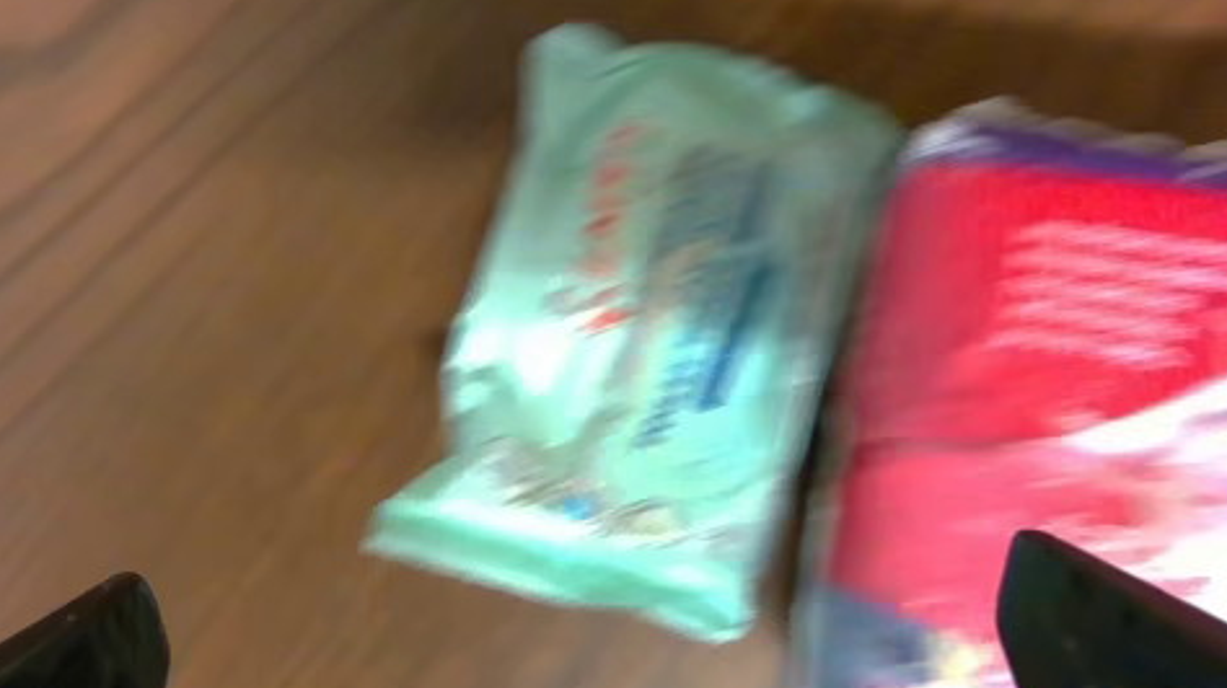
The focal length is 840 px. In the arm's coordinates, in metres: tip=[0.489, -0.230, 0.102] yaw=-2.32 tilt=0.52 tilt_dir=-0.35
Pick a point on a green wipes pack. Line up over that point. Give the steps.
Green wipes pack: at (643, 340)
Going straight down, the gripper lands at: (639, 511)
Offset right in the image: about 0.001 m
Offset up in the image: about 0.035 m
Image right, in the arm's axes = (cos(yaw), sin(yaw)) = (cos(-2.32), sin(-2.32)) = (-0.681, -0.732)
Image up, in the arm's axes = (-sin(yaw), cos(yaw)) = (0.732, -0.681)
Move = offset right * image right + offset up * image up = 0.001 * (-0.681, -0.732) + 0.035 * (0.732, -0.681) = (0.025, -0.025) m
Target = tip + move = (0.489, -0.230) + (0.025, -0.025) = (0.514, -0.255) m
Length of the move = sqrt(0.025^2 + (-0.025)^2) = 0.035 m
Already lined up (within 0.02 m)? 0.035 >= 0.02, so no
